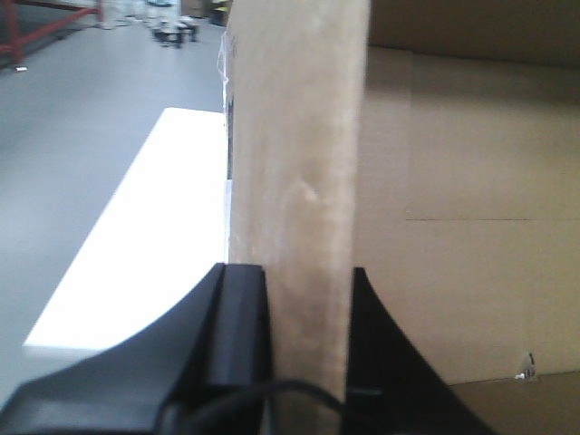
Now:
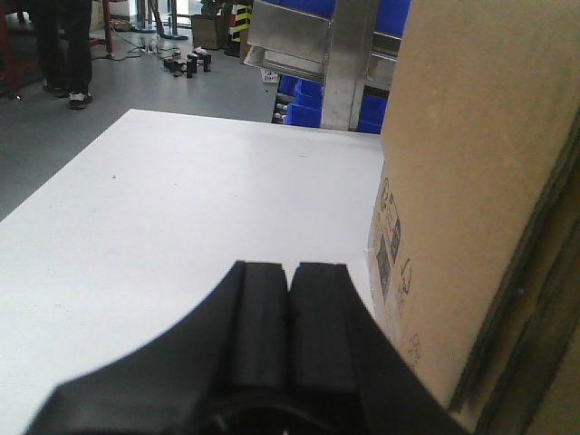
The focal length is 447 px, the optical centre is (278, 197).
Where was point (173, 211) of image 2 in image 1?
[91, 271]
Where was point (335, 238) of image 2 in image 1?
hidden
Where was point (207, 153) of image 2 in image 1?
[112, 205]
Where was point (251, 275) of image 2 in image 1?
on the gripper
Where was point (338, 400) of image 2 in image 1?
on the gripper
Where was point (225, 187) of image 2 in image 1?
[130, 240]
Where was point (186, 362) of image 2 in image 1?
on the gripper
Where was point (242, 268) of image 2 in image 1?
on the gripper
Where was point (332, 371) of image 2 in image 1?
on the gripper
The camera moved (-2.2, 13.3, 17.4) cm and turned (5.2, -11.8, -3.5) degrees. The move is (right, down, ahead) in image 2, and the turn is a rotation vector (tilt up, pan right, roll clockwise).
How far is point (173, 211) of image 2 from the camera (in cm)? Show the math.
Same point in image 1: (91, 271)
Lens distortion: small
Without the rotation = (91, 271) rotated by (-5.2, 11.8, 3.5) degrees = (185, 299)
Shift in y = 299 − 211 = 88 px
Pixels from centre = 299 − 197 = 102 px
Depth = (focal length × move down − pixels from centre × move ahead) ÷ shift = (447 × 13.3 − 102 × 17.4) ÷ 88 = (5945.1 − 1774.8) ÷ 88 = 4170.3 ÷ 88 = 47.4 cm
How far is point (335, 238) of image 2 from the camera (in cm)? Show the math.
Same point in image 1: hidden, so can't triangulate
Depth ≈ 46.2 cm
